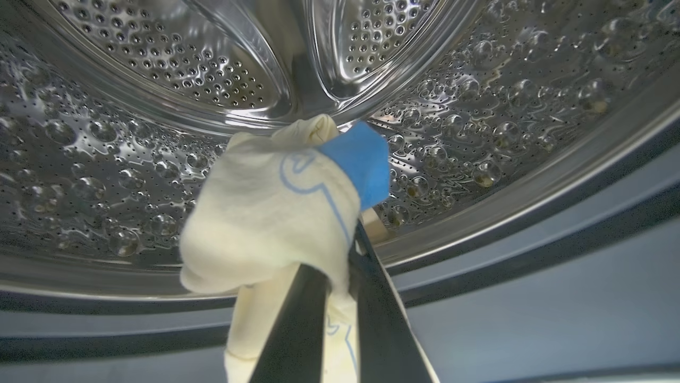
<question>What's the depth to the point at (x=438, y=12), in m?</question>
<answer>0.277m</answer>
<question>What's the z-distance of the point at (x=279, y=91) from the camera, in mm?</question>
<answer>336mm</answer>
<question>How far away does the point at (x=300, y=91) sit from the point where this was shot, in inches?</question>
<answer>13.3in</answer>
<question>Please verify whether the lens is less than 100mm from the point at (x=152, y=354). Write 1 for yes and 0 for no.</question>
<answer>0</answer>
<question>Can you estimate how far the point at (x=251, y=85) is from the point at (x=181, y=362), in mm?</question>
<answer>288mm</answer>
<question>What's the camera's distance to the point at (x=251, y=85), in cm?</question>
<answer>32.5cm</answer>
